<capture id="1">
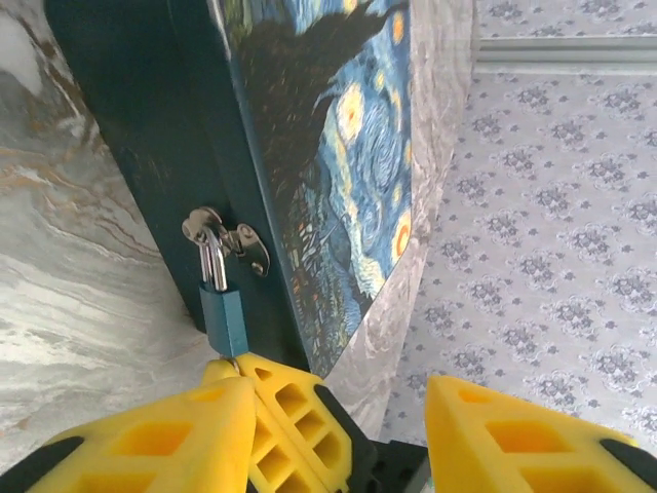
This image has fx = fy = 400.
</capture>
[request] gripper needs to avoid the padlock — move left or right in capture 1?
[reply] Right
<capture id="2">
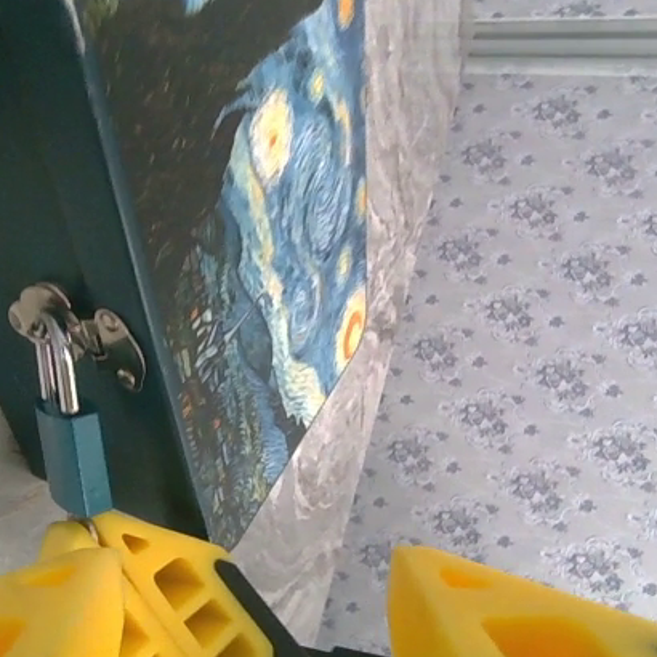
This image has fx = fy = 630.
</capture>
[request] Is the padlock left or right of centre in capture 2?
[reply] Left
